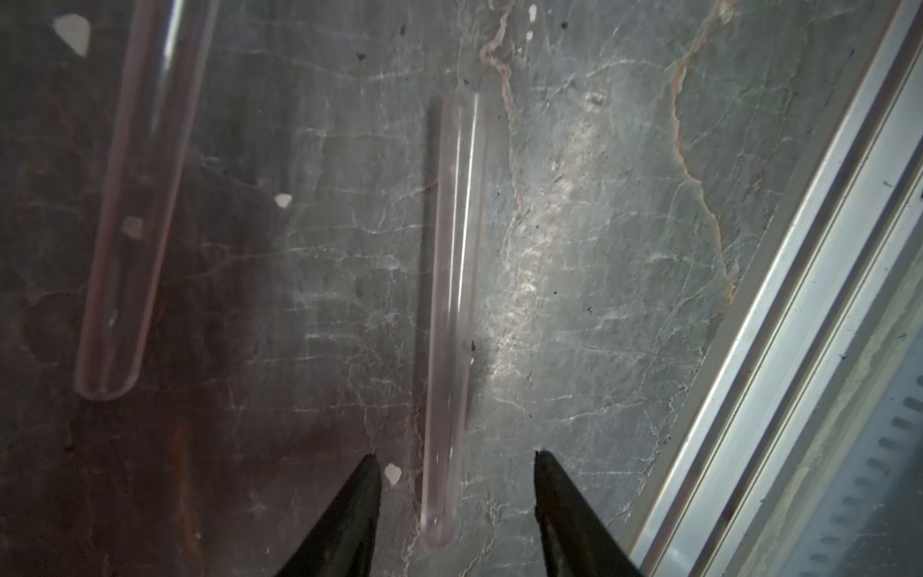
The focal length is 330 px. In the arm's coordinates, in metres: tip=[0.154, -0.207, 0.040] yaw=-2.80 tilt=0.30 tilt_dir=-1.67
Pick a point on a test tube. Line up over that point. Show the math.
Test tube: pixel (171, 29)
Going straight down, the gripper lands at: (449, 409)
Error right in the image ≈ -0.077 m
Error up in the image ≈ 0.117 m
Image right, in the arm's axes = (cos(yaw), sin(yaw)) = (cos(-2.80), sin(-2.80)) = (-0.942, -0.335)
Image up, in the arm's axes = (-sin(yaw), cos(yaw)) = (0.335, -0.942)
Move = error right × image right + error up × image up = -0.077 × (-0.942, -0.335) + 0.117 × (0.335, -0.942) = (0.112, -0.084) m
Goal = tip + move = (0.154, -0.207) + (0.112, -0.084) = (0.266, -0.291) m
Length of the move = √(0.112² + (-0.084)²) = 0.140 m
Lined up to begin with (within 0.02 m)? 0.140 ≥ 0.02, so no
